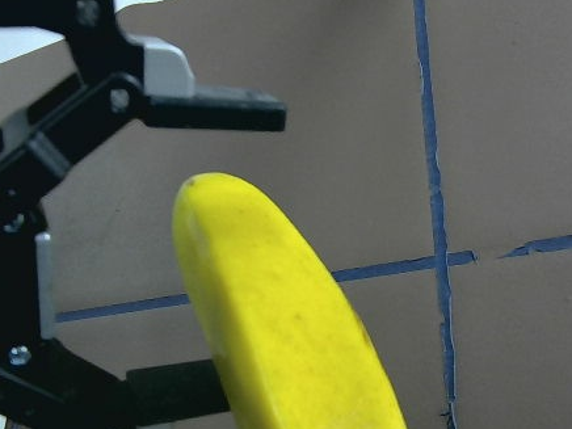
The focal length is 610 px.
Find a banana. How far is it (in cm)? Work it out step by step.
Position in the image: (303, 379)
Endpoints: (231, 406), (378, 359)
Apparent size = √((378 - 231)² + (406 - 359)²) = 154 px
True size ≈ 3.6 cm
Depth = focal length · true size / apparent size = 610 · 3.6 / 154 = 14.3 cm
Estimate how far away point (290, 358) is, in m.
0.138
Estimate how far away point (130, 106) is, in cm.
14.8
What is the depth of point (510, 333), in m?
0.404
